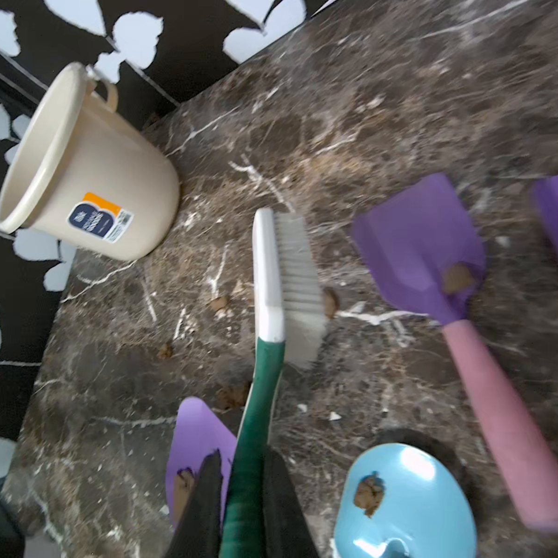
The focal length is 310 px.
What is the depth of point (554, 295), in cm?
18.7
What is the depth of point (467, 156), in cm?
24.1
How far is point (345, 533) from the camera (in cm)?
21.1
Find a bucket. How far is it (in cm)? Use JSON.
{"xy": [90, 187], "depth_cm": 37.0}
